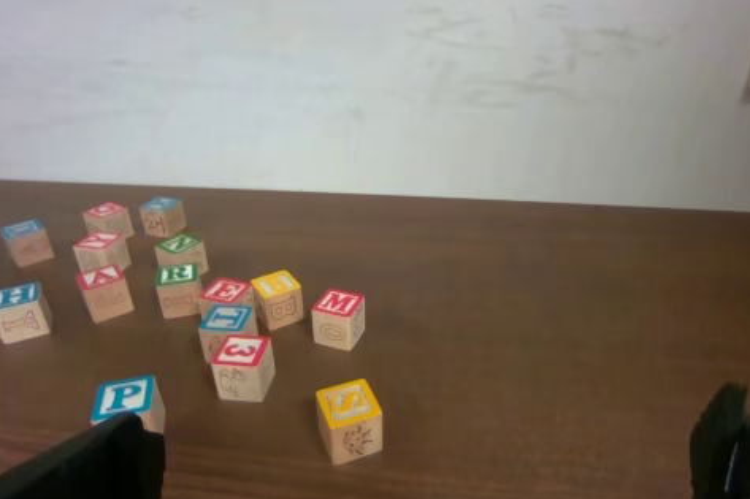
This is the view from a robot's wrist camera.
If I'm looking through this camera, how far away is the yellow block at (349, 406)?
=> 290 mm
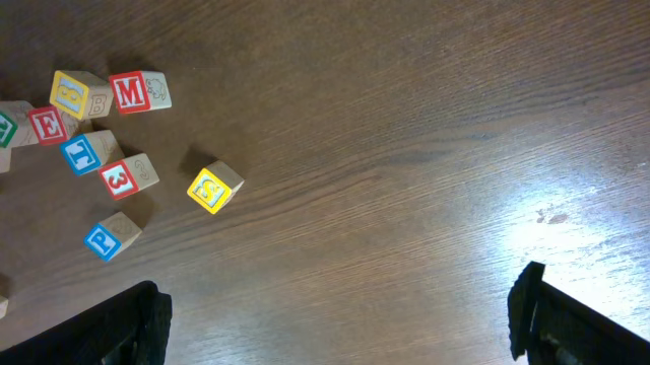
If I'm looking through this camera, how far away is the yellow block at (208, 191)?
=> 279 mm
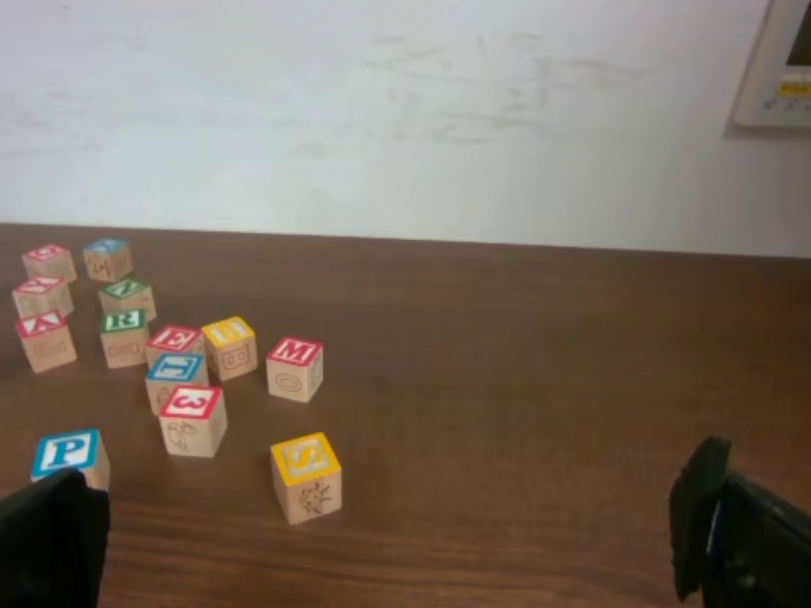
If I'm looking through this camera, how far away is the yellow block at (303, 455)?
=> 295 mm
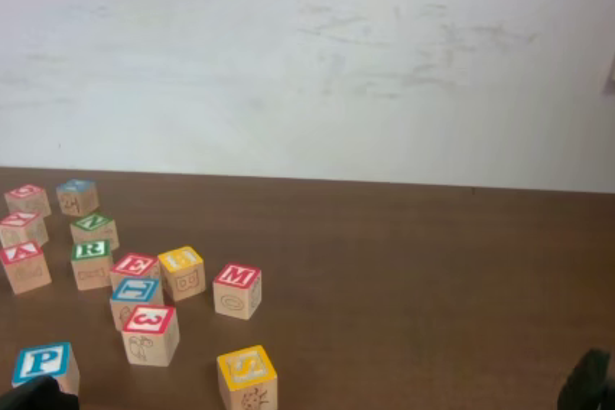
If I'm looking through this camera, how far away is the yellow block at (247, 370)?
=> 290 mm
